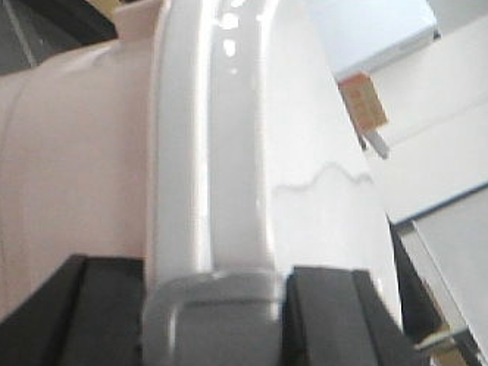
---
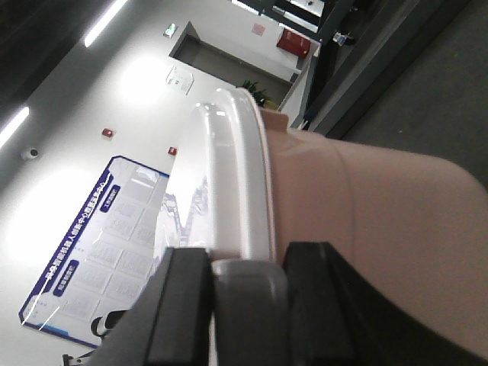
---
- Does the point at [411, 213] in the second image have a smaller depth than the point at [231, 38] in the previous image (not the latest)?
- no
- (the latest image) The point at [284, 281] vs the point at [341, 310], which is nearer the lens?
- the point at [341, 310]
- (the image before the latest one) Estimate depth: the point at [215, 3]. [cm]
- approximately 13.7 centimetres
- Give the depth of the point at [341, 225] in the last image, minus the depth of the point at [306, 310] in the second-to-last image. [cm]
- 4.7 centimetres
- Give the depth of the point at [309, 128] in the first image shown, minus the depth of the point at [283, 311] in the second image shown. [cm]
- 6.0 centimetres
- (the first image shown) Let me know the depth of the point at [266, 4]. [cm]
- approximately 14.2 centimetres
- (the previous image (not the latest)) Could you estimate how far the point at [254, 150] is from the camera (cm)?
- approximately 11.3 centimetres
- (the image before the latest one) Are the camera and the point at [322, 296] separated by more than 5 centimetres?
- yes
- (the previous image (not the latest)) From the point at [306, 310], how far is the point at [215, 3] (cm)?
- approximately 6.6 centimetres
